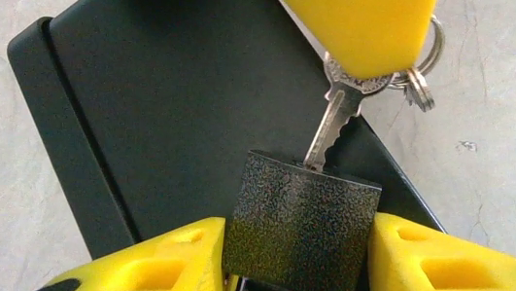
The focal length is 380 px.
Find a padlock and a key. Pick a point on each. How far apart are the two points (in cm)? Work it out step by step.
Padlock: at (301, 228), depth ≈ 8.3 cm
Key: at (334, 119), depth ≈ 9.7 cm
Gap in the image plane ≈ 2.4 cm
Depth gap = 9.7 - 8.3 = 1.4 cm
Total distance = sqrt(gap in the image plane^2 + depth gap^2) = sqrt(2.4^2 + 1.4^2) = 2.8 cm
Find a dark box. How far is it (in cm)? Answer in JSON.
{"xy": [168, 102], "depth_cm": 11.3}
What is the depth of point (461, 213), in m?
0.247
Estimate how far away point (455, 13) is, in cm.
27.1
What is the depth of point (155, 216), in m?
0.108
